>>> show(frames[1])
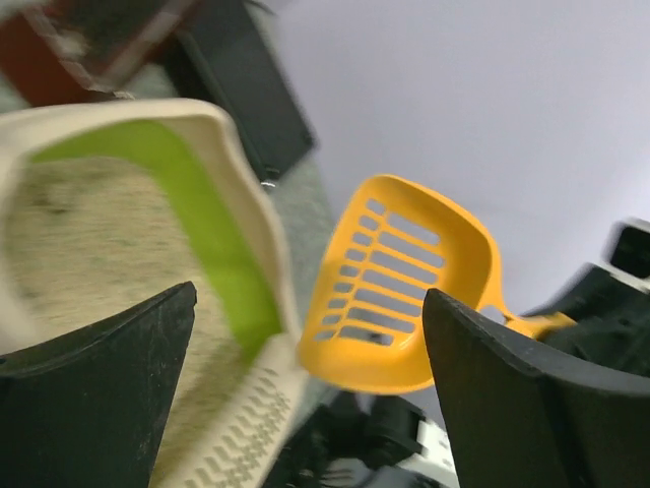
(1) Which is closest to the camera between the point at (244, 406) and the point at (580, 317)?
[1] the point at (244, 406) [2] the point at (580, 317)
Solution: [2] the point at (580, 317)
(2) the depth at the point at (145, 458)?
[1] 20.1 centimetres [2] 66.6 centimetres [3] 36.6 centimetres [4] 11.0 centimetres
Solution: [4] 11.0 centimetres
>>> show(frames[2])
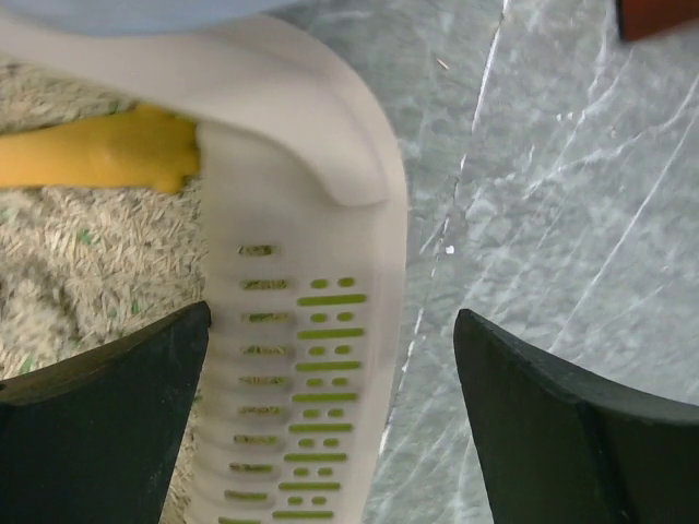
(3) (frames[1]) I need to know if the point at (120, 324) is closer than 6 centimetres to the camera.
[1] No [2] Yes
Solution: [1] No
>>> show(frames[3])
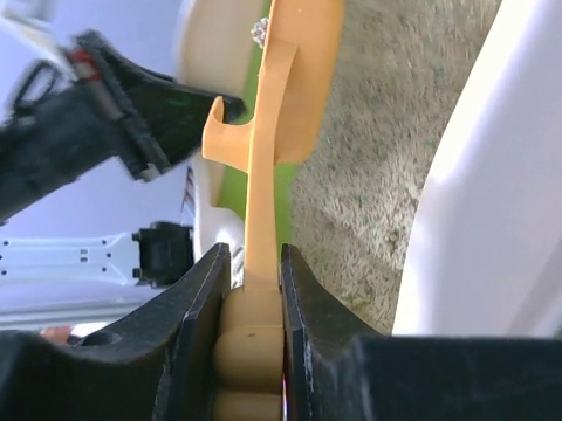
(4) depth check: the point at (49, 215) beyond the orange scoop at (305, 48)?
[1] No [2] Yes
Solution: [2] Yes
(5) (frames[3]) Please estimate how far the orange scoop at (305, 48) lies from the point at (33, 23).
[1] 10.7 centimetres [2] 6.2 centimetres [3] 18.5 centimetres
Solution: [3] 18.5 centimetres
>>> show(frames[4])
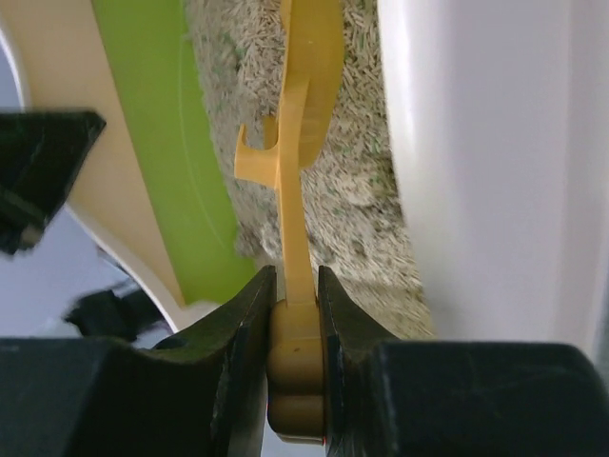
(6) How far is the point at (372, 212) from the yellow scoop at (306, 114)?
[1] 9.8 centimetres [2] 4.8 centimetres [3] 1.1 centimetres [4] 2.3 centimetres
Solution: [1] 9.8 centimetres
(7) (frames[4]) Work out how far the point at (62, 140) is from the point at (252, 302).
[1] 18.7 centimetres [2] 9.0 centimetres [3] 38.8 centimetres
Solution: [1] 18.7 centimetres
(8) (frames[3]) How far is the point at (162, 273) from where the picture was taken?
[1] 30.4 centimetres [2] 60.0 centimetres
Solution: [2] 60.0 centimetres
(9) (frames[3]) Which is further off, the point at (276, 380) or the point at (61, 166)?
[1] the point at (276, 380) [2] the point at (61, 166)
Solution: [2] the point at (61, 166)
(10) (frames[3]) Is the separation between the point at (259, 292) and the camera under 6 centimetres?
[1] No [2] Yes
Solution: [1] No
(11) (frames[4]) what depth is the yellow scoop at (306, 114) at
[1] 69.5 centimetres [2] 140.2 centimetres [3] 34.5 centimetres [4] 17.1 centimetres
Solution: [4] 17.1 centimetres
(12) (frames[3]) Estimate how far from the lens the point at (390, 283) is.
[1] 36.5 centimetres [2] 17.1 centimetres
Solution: [1] 36.5 centimetres
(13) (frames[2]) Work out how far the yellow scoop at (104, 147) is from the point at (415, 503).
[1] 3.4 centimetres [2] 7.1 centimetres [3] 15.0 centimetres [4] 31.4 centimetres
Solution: [4] 31.4 centimetres
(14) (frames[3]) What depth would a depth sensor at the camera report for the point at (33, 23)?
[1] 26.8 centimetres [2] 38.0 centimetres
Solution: [1] 26.8 centimetres
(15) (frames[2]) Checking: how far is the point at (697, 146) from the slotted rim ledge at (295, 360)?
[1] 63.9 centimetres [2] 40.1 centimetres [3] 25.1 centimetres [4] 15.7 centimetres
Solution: [2] 40.1 centimetres
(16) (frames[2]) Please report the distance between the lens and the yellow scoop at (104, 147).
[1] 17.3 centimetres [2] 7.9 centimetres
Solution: [1] 17.3 centimetres
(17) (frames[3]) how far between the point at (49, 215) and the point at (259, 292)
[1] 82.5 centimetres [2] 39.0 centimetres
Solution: [1] 82.5 centimetres
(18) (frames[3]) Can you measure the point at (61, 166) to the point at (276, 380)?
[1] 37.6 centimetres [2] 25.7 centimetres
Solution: [2] 25.7 centimetres
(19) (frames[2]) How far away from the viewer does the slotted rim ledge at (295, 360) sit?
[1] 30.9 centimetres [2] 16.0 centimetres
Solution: [2] 16.0 centimetres
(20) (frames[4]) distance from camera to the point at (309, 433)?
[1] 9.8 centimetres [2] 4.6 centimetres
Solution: [1] 9.8 centimetres
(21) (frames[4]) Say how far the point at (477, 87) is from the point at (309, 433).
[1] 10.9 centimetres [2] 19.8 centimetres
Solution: [1] 10.9 centimetres
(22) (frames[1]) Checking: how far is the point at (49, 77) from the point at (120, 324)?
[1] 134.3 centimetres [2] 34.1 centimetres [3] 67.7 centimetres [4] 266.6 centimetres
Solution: [2] 34.1 centimetres
